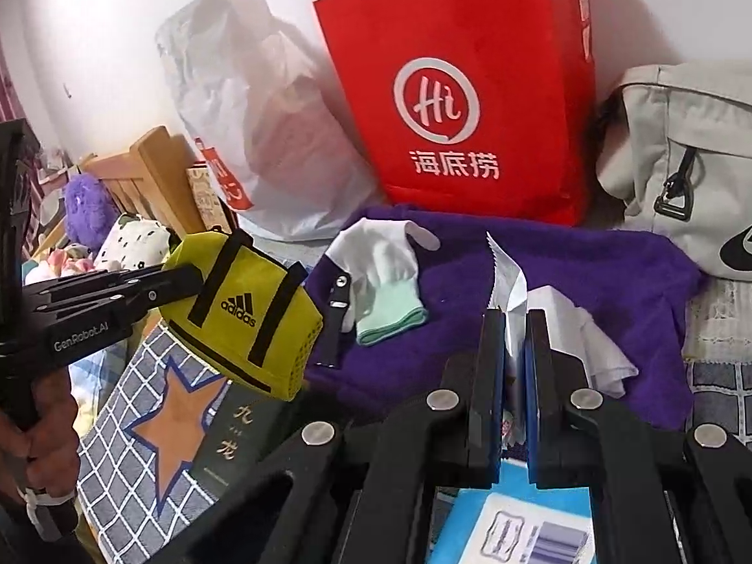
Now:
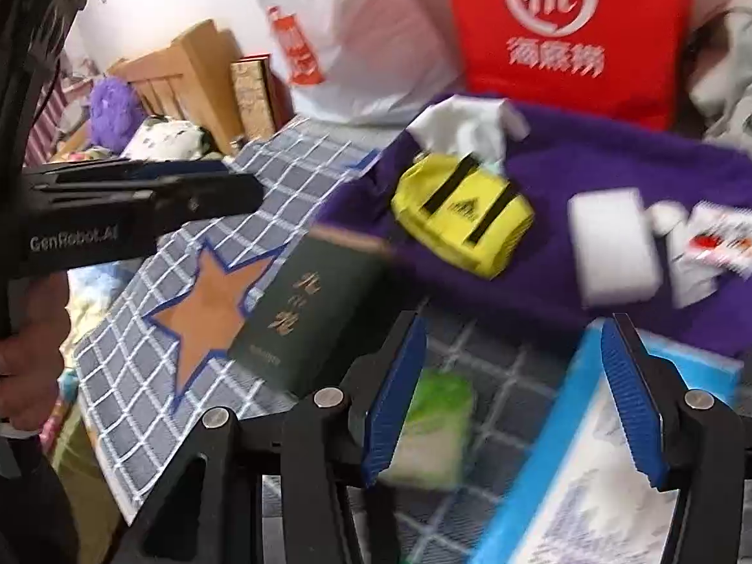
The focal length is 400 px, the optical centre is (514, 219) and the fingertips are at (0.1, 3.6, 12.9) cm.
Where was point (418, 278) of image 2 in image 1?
[341, 402]
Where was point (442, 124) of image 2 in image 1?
[357, 246]
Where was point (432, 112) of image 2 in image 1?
[345, 236]
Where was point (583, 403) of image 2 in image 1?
[472, 523]
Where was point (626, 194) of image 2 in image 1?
[539, 296]
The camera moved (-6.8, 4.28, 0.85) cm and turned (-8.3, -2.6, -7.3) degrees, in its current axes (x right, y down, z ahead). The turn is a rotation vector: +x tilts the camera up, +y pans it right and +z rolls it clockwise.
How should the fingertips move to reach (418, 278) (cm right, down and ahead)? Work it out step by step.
Same point in image 1: (341, 402)
Lens distortion: too large to triangulate
Depth: about 27.5 cm
Right of the camera: about -6.8 cm
Down from the camera: about 4.2 cm
From the fingertips = (right, down, depth) - fingertips = (-6.8, 4.2, 27.5) - (0.1, 3.6, 12.9) = (-6.9, 0.6, 14.6) cm
Is that point where the fingertips would close? no
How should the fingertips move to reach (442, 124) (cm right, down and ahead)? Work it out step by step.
Same point in image 1: (357, 246)
Lens distortion: too large to triangulate
Depth: about 35.8 cm
Right of the camera: about -6.6 cm
Down from the camera: about -8.7 cm
From the fingertips = (right, down, depth) - fingertips = (-6.6, -8.7, 35.8) - (0.1, 3.6, 12.9) = (-6.7, -12.3, 22.9) cm
Is that point where the fingertips would close? no
